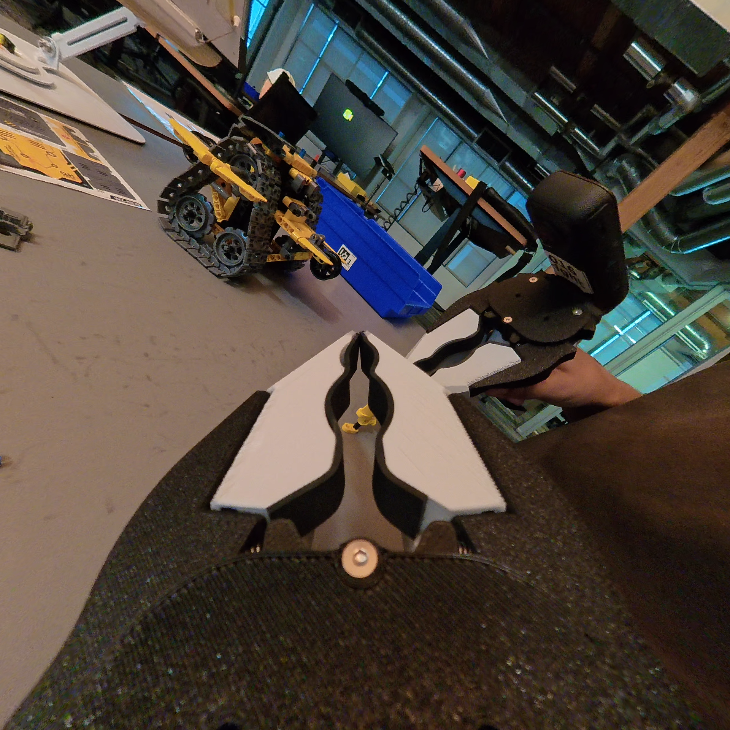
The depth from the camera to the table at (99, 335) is 0.166 meters.
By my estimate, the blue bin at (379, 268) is 0.550 meters from the camera.
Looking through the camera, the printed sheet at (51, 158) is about 0.248 meters away.
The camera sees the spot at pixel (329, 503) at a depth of 0.072 meters.
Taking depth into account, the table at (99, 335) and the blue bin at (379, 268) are 0.448 meters apart.
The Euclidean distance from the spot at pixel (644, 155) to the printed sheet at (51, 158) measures 4.453 meters.
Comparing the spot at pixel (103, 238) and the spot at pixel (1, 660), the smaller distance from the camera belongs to the spot at pixel (1, 660).
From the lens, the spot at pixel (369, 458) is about 0.248 meters away.
